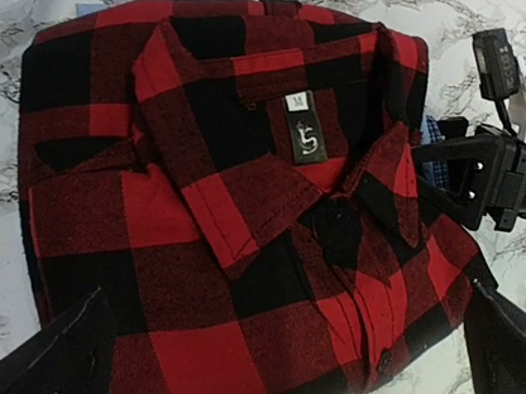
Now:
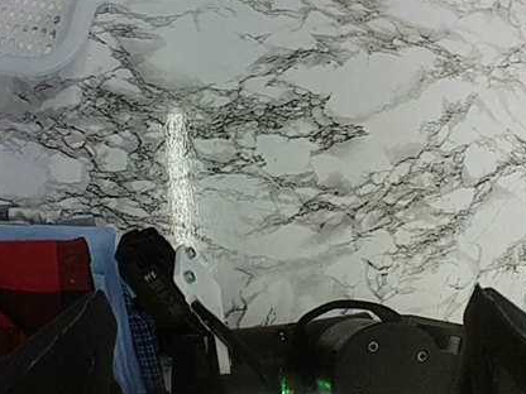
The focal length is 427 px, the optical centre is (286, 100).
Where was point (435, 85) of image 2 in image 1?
[457, 45]
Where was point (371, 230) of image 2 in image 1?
hidden
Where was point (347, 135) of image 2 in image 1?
hidden
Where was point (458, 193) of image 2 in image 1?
hidden
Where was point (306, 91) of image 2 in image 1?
hidden
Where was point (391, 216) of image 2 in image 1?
hidden
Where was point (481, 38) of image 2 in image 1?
out of view
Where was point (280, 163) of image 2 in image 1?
hidden
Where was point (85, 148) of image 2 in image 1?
hidden
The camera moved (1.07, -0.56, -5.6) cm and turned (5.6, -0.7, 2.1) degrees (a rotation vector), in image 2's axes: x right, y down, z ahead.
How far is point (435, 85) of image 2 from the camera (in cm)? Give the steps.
Same point in image 1: (457, 45)
Lens distortion: too large to triangulate
Depth ≈ 51.5 cm
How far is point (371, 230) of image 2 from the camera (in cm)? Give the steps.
Same point in image 1: hidden, so can't triangulate
Depth ≈ 40.8 cm
